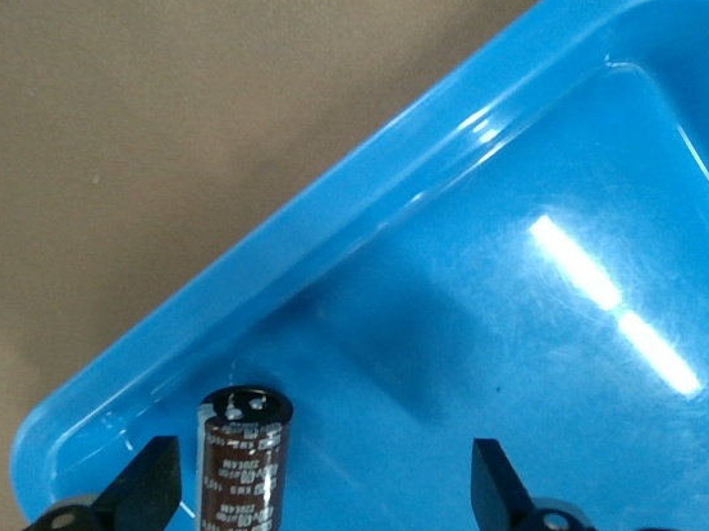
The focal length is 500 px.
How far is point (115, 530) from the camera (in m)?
0.11
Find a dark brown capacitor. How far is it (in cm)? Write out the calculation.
Position in the image: (242, 467)
Edge pixels: (197, 469), (286, 469)
Size in the image = 286 − 197 = 89 px
Actual size ≈ 2.8 cm
Distance = focal length × actual size / size in the image = 500 × 2.8 / 89 = 15.7 cm
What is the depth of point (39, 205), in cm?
16.7
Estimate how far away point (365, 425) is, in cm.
17.6
